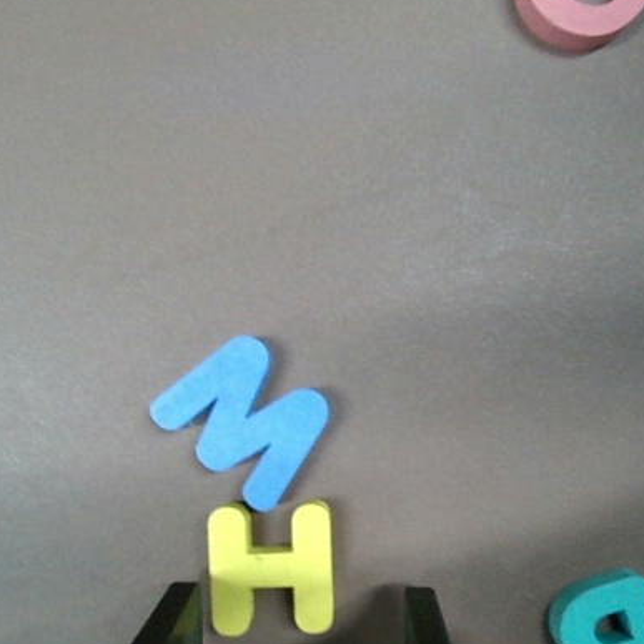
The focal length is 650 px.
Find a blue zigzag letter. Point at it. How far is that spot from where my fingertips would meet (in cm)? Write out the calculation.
Where the fingertips would meet: pixel (300, 638), depth ≈ 16.4 cm
Blue zigzag letter: pixel (245, 425), depth ≈ 15.5 cm
Ahead = object depth - fingertip depth = 15.5 - 16.4 = -0.9 cm
Right of the fingertips ≈ -1.3 cm
Down from the fingertips ≈ -5.5 cm
Straight-line distance = sqrt(ahead^2 + right^2 + down^2) = sqrt((-0.9)^2 + (-1.3)^2 + (-5.5)^2) = 5.7 cm
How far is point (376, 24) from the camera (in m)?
0.161
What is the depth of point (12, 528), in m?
0.161
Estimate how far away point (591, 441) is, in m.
0.164
